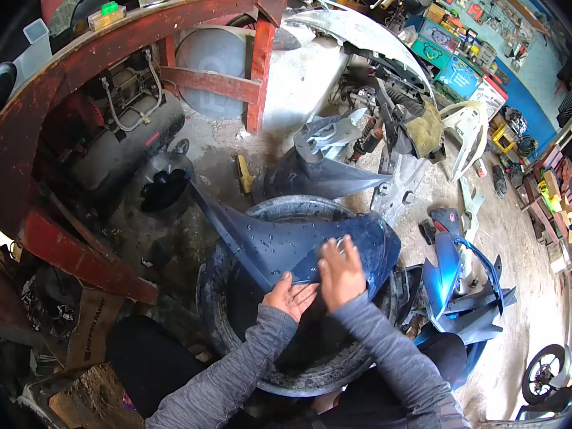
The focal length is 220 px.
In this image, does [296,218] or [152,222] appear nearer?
[296,218]

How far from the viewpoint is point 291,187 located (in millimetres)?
747

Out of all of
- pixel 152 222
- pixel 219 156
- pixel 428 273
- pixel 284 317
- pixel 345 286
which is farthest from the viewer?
pixel 219 156

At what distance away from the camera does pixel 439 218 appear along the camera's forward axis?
0.90m

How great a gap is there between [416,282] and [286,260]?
62.3 cm

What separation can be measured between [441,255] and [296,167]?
0.63m

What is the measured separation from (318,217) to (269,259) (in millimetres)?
236

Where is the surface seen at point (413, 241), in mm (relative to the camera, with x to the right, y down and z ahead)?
(569, 119, 863)

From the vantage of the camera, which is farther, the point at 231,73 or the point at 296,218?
the point at 231,73

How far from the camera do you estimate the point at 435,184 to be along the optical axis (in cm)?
106.8

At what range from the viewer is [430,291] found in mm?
603

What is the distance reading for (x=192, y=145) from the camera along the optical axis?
2.895 feet

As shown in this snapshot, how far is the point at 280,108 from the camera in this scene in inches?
32.49

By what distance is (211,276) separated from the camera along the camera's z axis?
41.6 cm

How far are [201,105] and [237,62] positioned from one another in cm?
29.4

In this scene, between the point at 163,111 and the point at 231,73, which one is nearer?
the point at 163,111

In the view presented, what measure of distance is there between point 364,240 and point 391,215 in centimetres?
33.4

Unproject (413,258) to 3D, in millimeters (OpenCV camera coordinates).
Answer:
(553, 188, 827)

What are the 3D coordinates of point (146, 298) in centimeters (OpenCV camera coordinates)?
(-36.9, 21.8, 46.4)

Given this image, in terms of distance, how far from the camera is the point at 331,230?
461 mm

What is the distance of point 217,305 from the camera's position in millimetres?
421

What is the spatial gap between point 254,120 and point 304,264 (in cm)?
66.9

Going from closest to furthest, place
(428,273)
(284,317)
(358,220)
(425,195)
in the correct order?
1. (284,317)
2. (358,220)
3. (428,273)
4. (425,195)
